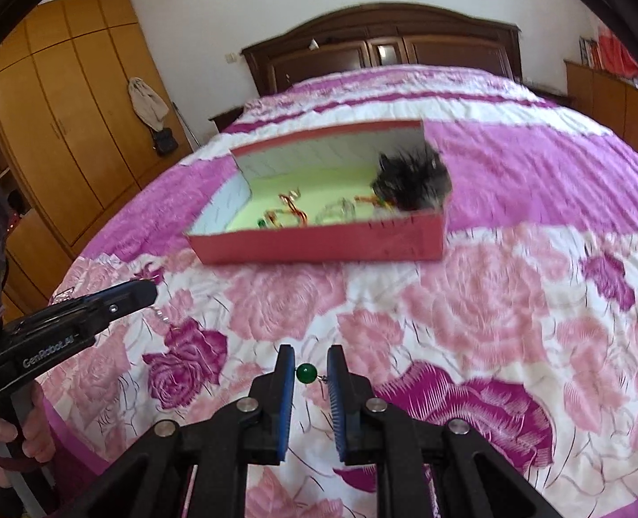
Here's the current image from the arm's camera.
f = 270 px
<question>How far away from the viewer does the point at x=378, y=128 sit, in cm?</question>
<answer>30.0</answer>
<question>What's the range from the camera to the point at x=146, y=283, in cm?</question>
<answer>16.3</answer>
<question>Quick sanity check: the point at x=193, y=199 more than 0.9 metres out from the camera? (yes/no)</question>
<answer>No</answer>
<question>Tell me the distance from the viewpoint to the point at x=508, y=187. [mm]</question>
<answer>272</answer>
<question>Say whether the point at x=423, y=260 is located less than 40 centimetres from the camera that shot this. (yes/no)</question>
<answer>Yes</answer>
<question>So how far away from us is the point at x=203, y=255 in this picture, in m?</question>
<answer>0.300</answer>
